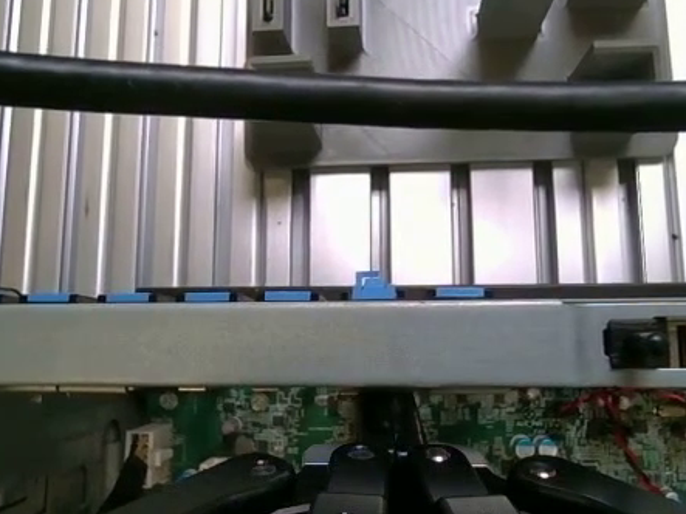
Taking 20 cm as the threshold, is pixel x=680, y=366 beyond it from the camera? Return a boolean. False
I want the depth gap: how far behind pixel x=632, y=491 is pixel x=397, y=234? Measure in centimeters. 19.4
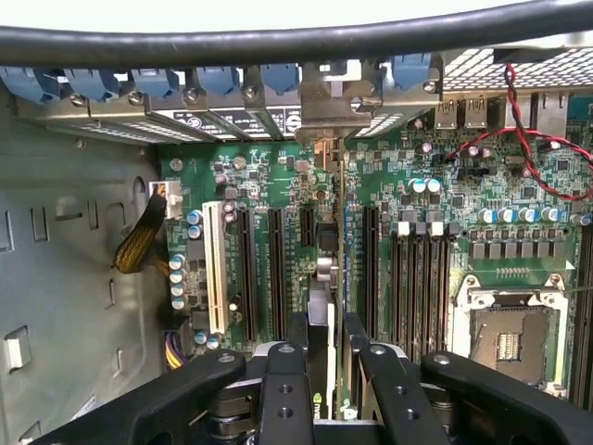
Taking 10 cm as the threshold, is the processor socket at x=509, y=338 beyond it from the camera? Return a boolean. True
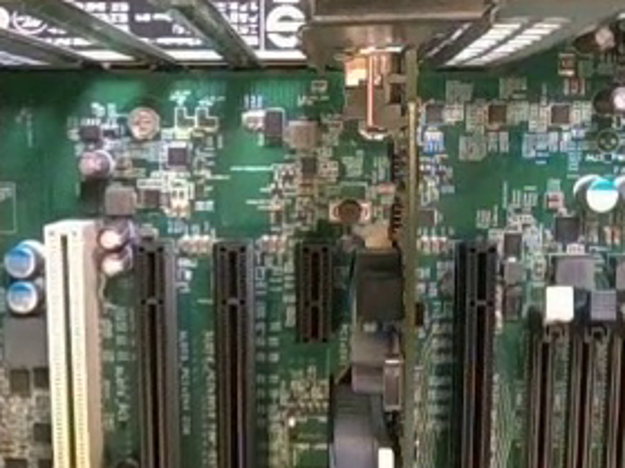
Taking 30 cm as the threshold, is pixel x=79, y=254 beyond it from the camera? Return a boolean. False
